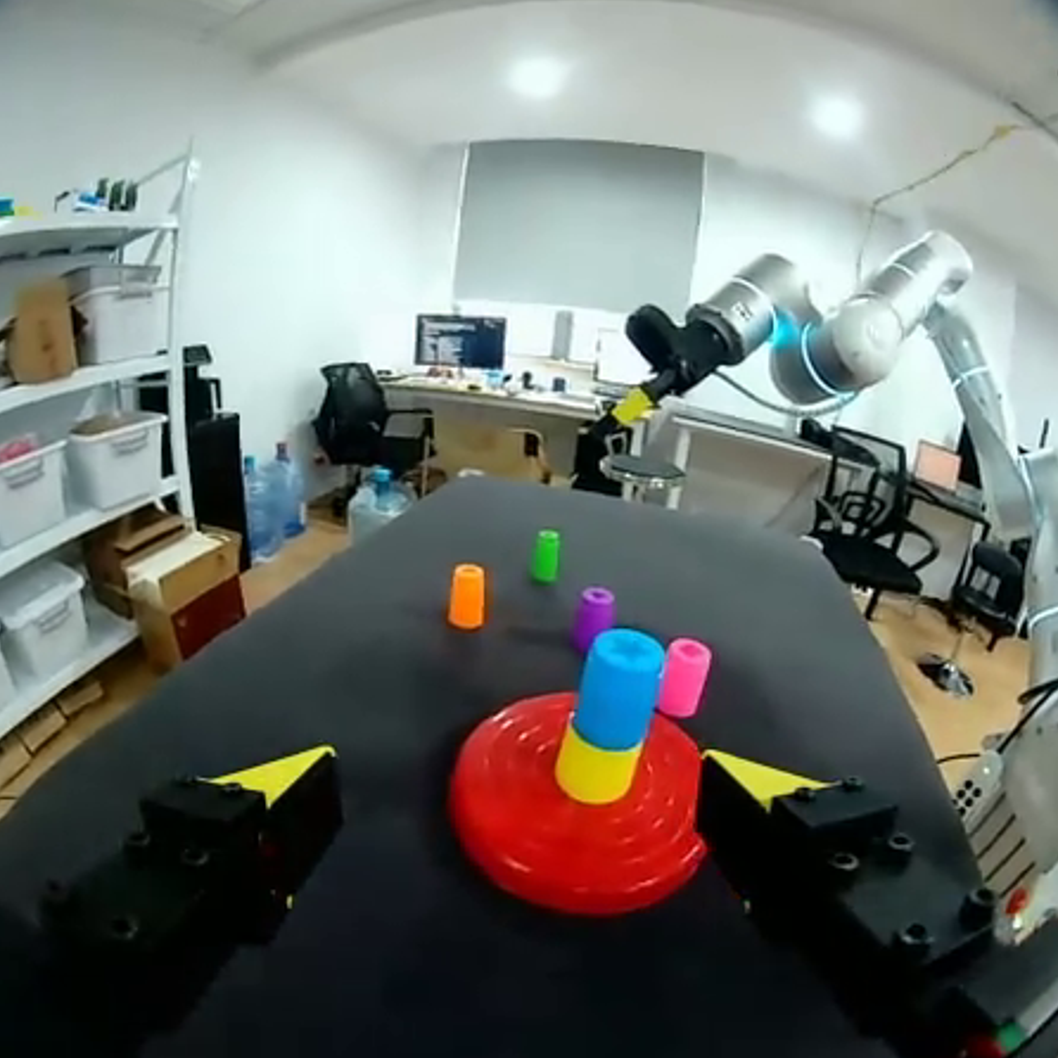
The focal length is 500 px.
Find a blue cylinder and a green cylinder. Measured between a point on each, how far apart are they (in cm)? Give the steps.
Blue cylinder: at (625, 667), depth ≈ 24.6 cm
Green cylinder: at (544, 556), depth ≈ 58.8 cm
Offset across the image ≈ 7.9 cm
Depth offset = 58.8 - 24.6 = 34.2 cm
Straight-line distance = √(offset across the image² + depth offset²) = √(7.9² + 34.2²) = 35.1 cm
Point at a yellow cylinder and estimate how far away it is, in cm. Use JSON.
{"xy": [591, 774], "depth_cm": 27.3}
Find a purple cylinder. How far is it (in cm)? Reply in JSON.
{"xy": [598, 603], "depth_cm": 46.3}
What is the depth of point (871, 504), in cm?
199.4
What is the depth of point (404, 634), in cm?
46.0
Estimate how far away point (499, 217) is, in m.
2.87
